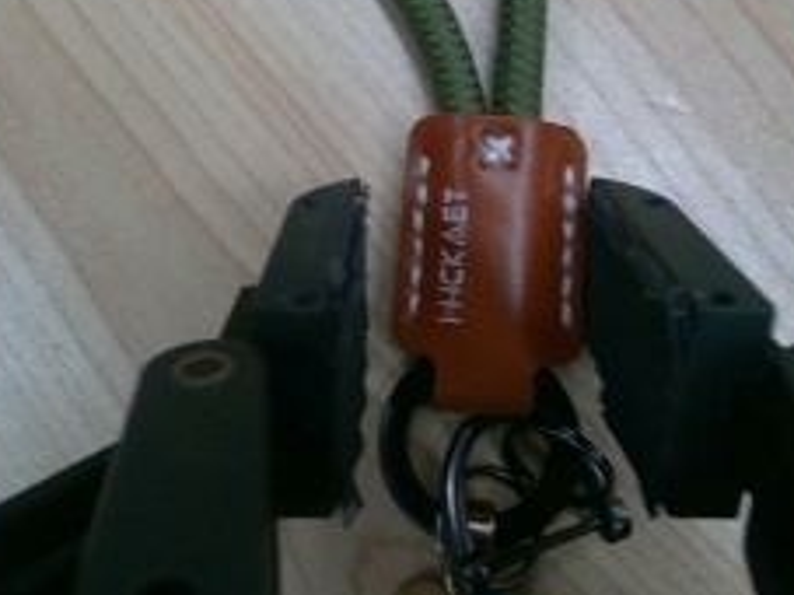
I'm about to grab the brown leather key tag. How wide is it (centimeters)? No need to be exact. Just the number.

2

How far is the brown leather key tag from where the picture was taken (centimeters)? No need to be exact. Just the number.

10

